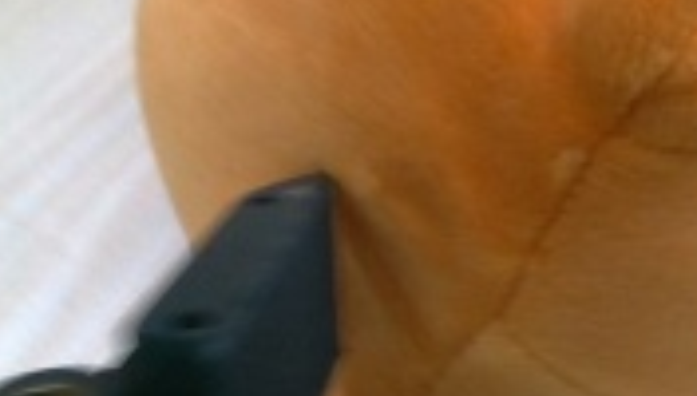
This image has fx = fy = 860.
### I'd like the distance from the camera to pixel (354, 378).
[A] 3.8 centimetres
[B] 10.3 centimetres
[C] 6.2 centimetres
B

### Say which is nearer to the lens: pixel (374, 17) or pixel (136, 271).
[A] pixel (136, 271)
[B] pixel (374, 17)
B

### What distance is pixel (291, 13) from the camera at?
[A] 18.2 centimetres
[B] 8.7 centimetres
B

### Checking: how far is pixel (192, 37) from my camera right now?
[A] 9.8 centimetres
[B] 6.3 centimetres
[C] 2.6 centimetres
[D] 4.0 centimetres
A

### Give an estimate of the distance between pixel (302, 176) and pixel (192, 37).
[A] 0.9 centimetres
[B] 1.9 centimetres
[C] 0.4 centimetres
B

